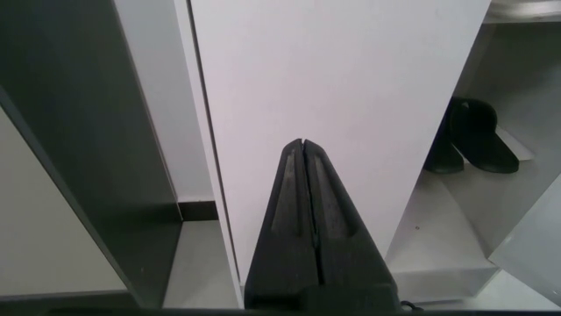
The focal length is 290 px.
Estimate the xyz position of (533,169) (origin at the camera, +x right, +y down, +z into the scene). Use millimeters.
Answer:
(367, 11, 414)

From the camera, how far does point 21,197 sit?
321 millimetres

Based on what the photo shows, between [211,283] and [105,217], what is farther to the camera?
[211,283]

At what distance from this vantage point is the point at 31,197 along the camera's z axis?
322 millimetres

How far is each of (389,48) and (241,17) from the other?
123 millimetres

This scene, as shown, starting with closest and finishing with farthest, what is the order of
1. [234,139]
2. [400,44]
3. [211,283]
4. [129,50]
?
[400,44] → [234,139] → [129,50] → [211,283]

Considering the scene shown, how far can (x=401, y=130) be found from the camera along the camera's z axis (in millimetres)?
289

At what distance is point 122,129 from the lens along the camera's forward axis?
0.447 meters

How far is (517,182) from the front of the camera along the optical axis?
0.442 metres

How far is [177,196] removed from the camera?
0.686m

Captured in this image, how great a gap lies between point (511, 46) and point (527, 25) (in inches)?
1.34

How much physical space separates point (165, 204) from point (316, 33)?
0.515 meters

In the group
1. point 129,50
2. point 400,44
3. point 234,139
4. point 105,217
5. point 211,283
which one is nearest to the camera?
point 400,44

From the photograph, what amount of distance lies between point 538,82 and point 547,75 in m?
0.014

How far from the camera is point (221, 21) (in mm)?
219

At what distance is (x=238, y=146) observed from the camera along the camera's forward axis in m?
0.292

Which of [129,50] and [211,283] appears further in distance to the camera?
[211,283]

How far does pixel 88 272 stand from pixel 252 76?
0.392 m

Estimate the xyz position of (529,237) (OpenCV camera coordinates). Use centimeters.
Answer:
(37.6, 11.4, 43.2)

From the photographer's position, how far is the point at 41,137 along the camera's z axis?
288 mm

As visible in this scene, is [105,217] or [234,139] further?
[105,217]

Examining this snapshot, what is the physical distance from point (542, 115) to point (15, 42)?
63.1 cm

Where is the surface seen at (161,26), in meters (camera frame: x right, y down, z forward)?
(-0.190, -0.216, 0.456)
